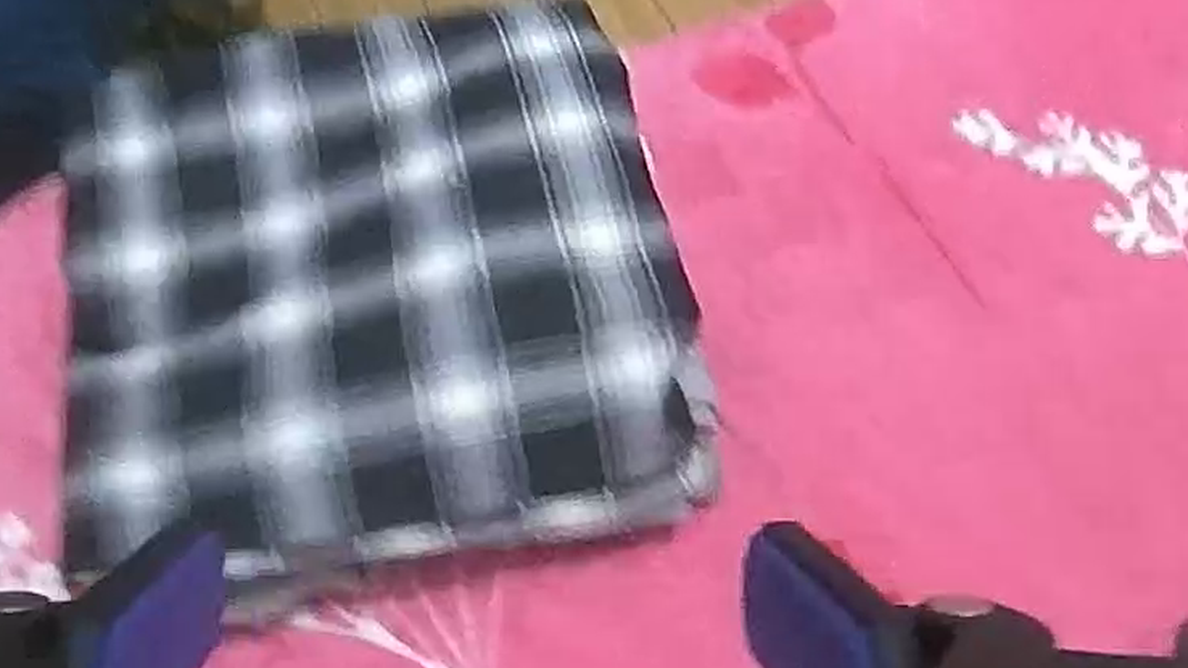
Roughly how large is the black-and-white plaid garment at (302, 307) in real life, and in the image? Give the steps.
Actual size ~ 24.9 cm
Endpoints: (72, 343), (675, 250)
Size in the image = sqrt((675 - 72)**2 + (343 - 250)**2) = 610 px
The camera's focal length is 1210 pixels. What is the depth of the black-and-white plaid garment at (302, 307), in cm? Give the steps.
Distance = focal length * actual size / size in the image = 1210 * 24.9 / 610 = 49.4 cm
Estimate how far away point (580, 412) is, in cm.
43.6
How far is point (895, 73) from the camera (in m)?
0.615
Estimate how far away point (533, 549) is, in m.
0.470
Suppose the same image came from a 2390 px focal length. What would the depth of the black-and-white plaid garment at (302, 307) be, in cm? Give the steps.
Distance = focal length * actual size / size in the image = 2390 * 24.9 / 610 = 97.6 cm
